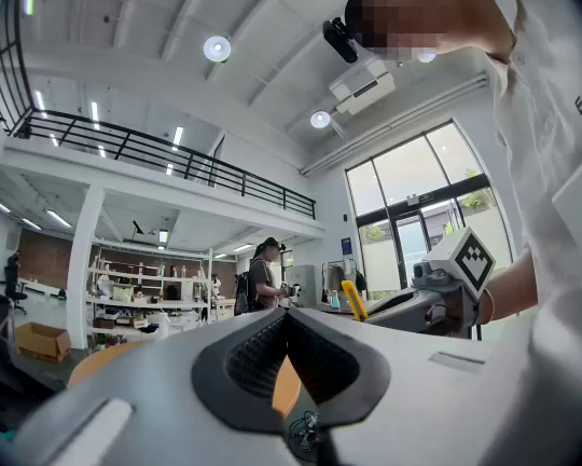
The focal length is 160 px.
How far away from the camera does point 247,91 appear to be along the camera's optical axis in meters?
3.564

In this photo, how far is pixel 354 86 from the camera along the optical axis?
9.539 feet

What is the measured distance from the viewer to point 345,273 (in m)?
4.085

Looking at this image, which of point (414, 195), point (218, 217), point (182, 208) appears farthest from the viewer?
point (414, 195)

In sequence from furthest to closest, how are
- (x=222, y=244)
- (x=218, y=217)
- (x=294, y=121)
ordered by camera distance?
(x=222, y=244), (x=294, y=121), (x=218, y=217)

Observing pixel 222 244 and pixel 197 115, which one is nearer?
pixel 197 115

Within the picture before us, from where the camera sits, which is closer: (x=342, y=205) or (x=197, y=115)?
(x=197, y=115)

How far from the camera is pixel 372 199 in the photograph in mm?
4316

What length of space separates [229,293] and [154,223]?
3894 mm

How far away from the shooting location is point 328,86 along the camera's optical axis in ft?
11.258

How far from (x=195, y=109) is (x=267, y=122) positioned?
7.206 feet

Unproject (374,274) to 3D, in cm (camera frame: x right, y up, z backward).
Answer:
(219.9, -109.6, -397.2)

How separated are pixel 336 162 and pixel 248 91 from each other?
11.465 feet

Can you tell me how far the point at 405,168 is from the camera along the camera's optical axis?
3.719 metres

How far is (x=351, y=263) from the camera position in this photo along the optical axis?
13.216ft

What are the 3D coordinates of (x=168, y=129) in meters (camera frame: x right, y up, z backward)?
(-3.798, 3.216, -3.812)

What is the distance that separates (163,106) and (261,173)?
350.7 centimetres

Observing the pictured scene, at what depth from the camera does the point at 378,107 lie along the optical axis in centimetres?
380.4

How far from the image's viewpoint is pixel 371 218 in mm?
4246

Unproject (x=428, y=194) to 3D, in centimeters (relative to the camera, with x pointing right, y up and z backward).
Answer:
(336.0, 92.1, -325.7)

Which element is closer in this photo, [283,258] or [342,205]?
[342,205]

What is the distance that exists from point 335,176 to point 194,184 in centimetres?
420.1

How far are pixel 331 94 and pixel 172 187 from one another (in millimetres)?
4578
